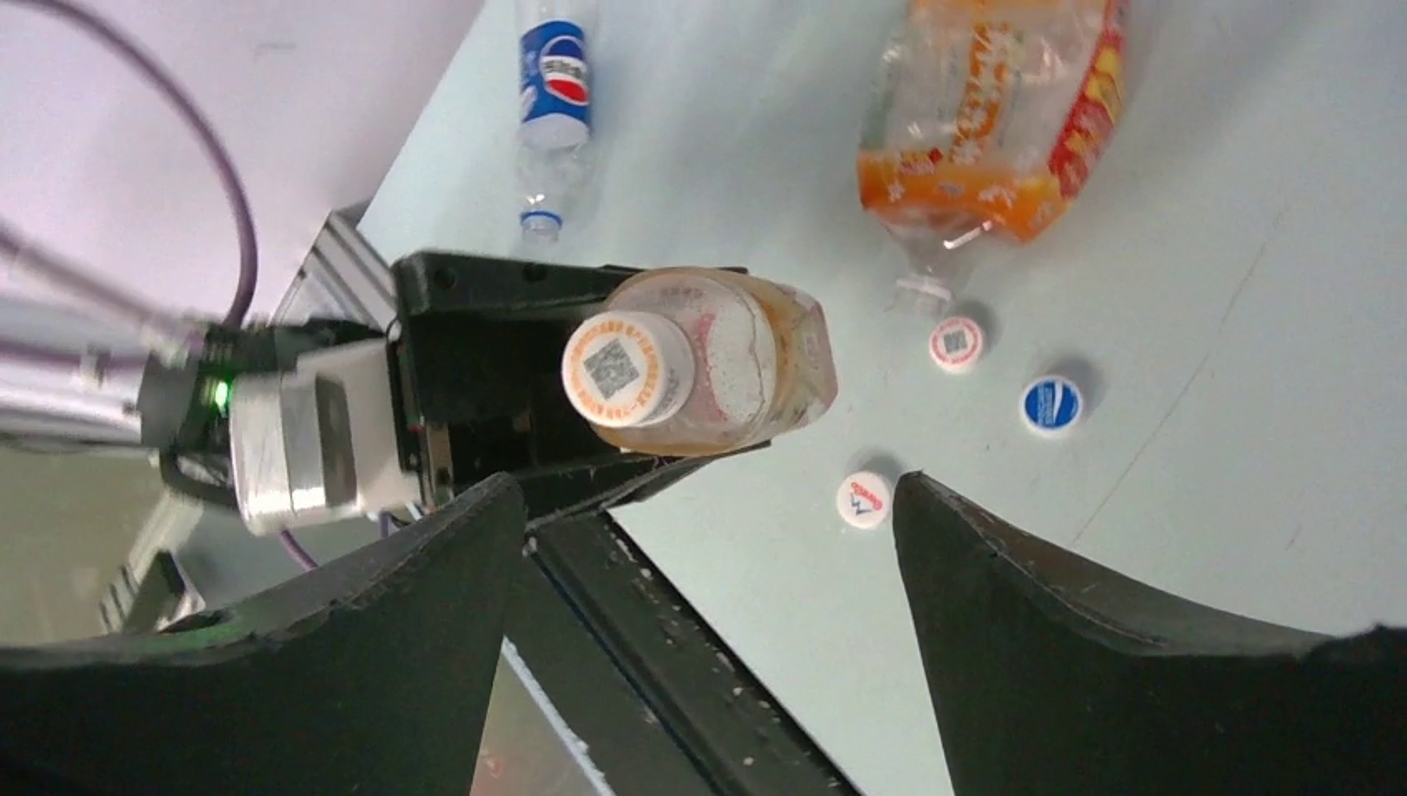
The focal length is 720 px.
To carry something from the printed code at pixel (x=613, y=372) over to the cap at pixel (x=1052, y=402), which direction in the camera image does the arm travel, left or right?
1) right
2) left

1

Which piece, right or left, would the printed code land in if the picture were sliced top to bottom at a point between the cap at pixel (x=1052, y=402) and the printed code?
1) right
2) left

2

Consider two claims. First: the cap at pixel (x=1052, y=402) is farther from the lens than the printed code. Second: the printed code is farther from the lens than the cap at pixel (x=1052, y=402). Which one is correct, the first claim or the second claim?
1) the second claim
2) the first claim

2

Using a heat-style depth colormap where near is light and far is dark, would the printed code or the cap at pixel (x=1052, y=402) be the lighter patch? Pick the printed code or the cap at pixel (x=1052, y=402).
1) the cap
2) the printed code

2

